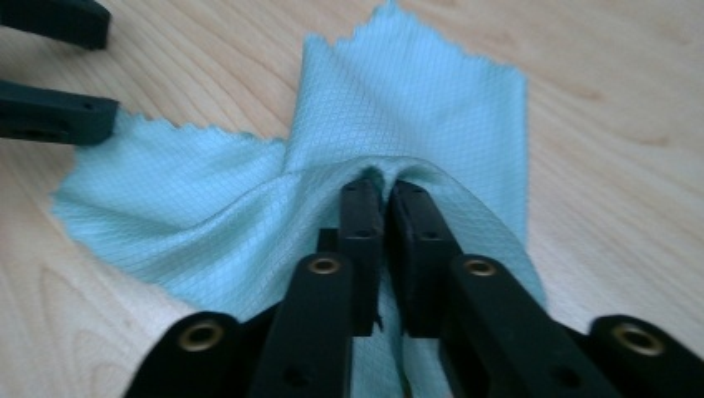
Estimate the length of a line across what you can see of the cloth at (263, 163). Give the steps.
Real size: about 19.5 cm
Edges: (68, 176), (525, 148)
Size in pixels = sqrt((525 - 68)^2 + (176 - 148)^2) = 458 px
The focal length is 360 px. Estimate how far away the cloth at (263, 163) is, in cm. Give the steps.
Depth = focal length * real size / size in pixels = 360 * 19.5 / 458 = 15.3 cm
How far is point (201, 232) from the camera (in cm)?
11.5
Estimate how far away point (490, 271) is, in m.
0.069
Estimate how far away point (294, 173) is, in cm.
12.6
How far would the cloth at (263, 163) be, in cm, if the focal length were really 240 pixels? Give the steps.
Depth = focal length * real size / size in pixels = 240 * 19.5 / 458 = 10.2 cm
